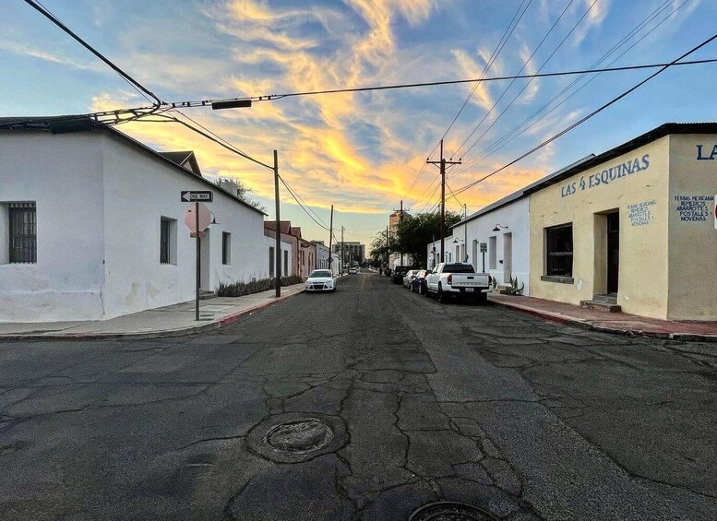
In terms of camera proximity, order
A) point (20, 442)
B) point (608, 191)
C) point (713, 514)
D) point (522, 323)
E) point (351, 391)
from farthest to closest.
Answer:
point (608, 191), point (522, 323), point (351, 391), point (20, 442), point (713, 514)

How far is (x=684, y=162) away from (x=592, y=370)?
8.55 m

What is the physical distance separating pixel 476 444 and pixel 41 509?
3.41 m

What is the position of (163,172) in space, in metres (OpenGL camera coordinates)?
(-7.02, 3.16, -15.85)

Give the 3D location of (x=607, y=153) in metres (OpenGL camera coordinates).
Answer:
(8.22, 3.53, -14.50)

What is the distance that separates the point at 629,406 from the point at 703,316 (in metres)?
9.24

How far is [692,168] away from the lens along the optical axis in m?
12.0

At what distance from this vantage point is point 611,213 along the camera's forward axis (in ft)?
50.5

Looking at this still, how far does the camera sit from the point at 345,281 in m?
48.8

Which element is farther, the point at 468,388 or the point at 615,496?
the point at 468,388

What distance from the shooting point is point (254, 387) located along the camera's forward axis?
233 inches

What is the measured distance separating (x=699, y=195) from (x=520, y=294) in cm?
1161

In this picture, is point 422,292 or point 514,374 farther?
point 422,292

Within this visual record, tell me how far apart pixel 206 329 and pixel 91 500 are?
842 cm

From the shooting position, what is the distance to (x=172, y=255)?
16.9m

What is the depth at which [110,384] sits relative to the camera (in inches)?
244

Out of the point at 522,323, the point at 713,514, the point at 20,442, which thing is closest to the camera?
the point at 713,514

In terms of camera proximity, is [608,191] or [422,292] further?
[422,292]

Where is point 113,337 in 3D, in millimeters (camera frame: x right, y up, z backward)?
(-5560, -1762, -9992)

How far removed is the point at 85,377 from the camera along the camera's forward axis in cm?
658

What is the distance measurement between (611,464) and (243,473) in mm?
3004

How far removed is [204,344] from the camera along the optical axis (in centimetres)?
928

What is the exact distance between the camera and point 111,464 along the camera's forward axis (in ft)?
12.1
